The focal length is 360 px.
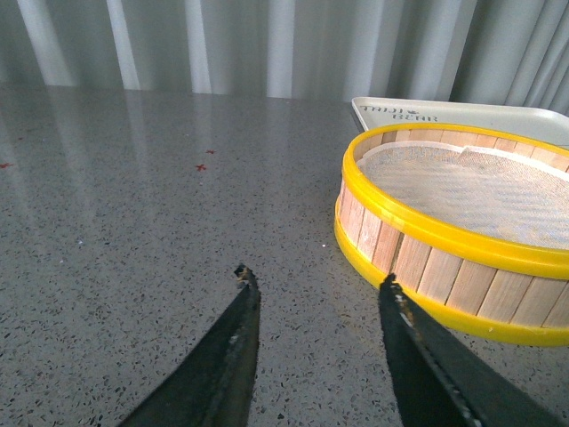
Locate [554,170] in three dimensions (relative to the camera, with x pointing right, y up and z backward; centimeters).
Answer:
(25.7, 4.6, -33.4)

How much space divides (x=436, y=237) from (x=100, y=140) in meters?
0.443

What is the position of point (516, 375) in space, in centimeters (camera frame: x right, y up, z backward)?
(13.1, -8.9, -19.8)

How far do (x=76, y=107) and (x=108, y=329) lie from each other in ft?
1.713

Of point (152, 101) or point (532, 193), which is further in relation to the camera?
point (152, 101)

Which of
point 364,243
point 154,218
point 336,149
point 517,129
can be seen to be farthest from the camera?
point 517,129

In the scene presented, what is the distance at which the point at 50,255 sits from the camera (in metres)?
0.265

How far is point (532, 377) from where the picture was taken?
0.198 m

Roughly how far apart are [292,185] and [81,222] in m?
0.204

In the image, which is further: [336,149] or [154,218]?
[336,149]

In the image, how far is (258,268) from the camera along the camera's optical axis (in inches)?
10.43

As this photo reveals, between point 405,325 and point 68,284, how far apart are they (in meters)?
0.238

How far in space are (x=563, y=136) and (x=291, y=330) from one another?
63.2 centimetres

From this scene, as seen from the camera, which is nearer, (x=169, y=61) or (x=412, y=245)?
(x=412, y=245)

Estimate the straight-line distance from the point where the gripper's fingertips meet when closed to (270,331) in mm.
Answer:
125

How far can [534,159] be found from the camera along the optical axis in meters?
0.345

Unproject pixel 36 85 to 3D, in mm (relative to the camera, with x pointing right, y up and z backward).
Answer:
(-494, 265, -701)

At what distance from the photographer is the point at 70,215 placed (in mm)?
312

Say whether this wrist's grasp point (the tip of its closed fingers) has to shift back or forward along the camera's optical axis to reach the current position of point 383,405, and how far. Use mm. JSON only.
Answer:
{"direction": "forward", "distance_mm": 78}

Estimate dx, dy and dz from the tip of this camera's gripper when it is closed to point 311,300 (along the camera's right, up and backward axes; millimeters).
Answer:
(10, -34, -138)

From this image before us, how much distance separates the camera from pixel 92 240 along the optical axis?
0.283 meters

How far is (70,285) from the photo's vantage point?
0.240 m

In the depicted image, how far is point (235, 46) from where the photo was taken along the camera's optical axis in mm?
677

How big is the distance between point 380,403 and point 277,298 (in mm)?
90

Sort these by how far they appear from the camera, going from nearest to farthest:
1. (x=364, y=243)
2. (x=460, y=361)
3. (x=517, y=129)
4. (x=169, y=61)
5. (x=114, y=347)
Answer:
(x=460, y=361) → (x=114, y=347) → (x=364, y=243) → (x=517, y=129) → (x=169, y=61)

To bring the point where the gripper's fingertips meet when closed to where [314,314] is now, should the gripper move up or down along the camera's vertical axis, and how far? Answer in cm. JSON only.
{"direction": "down", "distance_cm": 4.1}

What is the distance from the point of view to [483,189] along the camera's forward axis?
33.1cm
